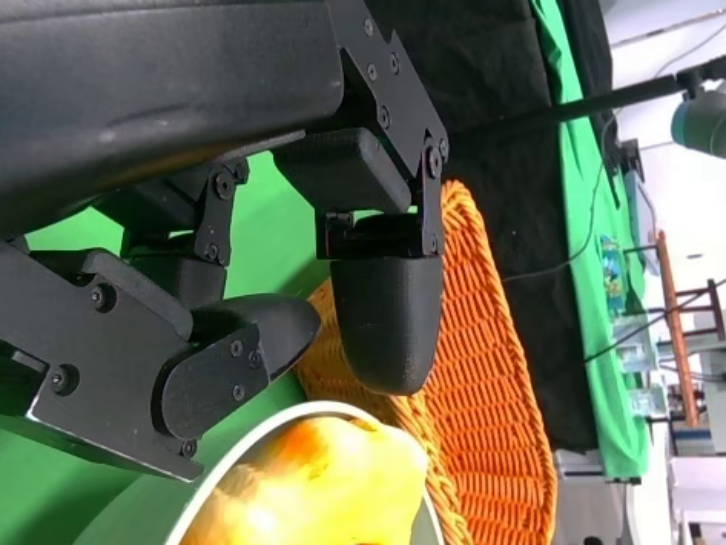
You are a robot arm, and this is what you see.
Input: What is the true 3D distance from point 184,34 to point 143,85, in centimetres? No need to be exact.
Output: approximately 1 cm
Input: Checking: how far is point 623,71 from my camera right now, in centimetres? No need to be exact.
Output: approximately 174 cm
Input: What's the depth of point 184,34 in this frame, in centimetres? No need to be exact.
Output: approximately 7 cm
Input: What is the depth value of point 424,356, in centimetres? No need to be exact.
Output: approximately 14 cm
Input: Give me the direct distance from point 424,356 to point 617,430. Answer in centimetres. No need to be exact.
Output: approximately 99 cm
